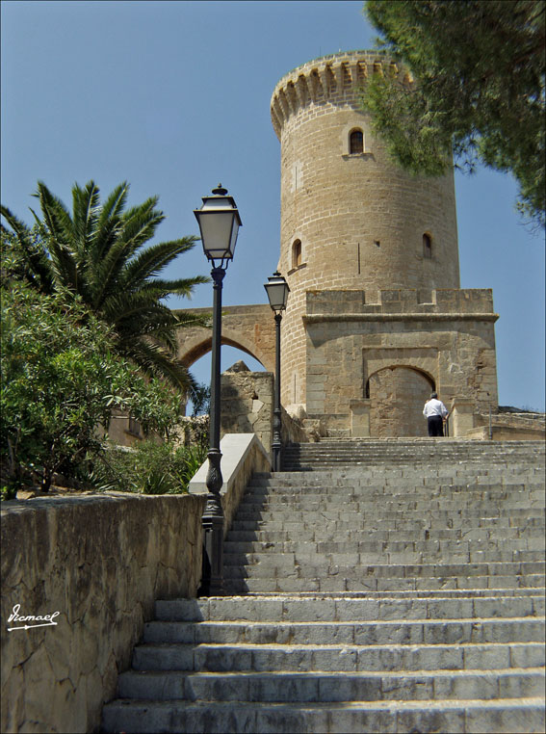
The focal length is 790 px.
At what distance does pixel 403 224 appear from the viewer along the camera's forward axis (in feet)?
79.2

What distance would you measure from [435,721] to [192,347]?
991 inches

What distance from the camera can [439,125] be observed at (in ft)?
28.3

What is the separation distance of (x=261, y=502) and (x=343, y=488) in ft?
2.93

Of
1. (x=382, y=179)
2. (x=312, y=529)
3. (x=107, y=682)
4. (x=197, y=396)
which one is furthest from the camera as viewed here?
(x=382, y=179)

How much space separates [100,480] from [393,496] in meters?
3.52

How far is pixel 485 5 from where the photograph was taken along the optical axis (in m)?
7.01

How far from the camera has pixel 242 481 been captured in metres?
8.59

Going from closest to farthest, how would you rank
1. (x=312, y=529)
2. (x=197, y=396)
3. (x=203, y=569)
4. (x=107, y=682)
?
(x=107, y=682)
(x=203, y=569)
(x=312, y=529)
(x=197, y=396)

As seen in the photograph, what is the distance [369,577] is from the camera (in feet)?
20.9

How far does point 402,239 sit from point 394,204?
110 cm

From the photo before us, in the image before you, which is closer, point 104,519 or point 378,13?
point 104,519

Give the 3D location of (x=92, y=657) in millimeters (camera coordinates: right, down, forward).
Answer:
(-912, 1471, 4008)

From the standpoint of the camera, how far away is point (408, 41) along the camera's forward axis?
827 cm

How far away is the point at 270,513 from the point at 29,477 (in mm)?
2455

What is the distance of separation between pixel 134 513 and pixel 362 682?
5.52 feet

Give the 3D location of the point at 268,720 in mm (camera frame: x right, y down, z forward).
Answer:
(-23, 1708, 3818)

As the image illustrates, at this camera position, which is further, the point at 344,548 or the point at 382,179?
the point at 382,179

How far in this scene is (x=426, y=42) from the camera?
7.82m

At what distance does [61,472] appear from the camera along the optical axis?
851cm

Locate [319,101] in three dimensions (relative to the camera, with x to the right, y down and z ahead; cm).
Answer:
(149, -854, 2548)

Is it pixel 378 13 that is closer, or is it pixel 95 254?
pixel 378 13

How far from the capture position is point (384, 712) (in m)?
3.80
